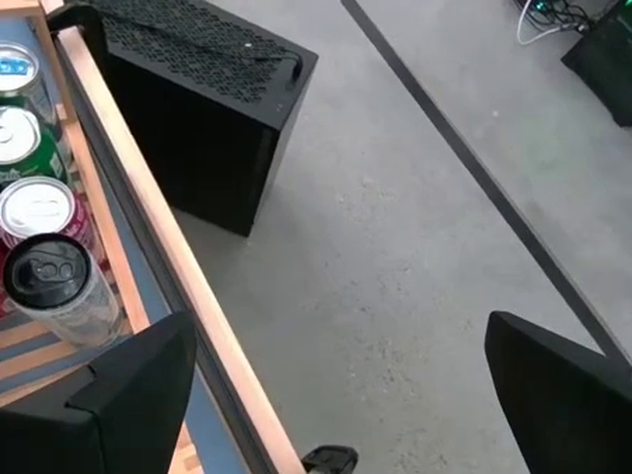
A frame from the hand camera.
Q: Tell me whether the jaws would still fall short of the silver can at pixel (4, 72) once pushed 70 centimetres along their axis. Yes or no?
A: No
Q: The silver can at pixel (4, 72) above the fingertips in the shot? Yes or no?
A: Yes.
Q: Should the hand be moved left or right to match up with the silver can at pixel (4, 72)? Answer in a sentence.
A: To reach the silver can at pixel (4, 72), the hand has to go left.
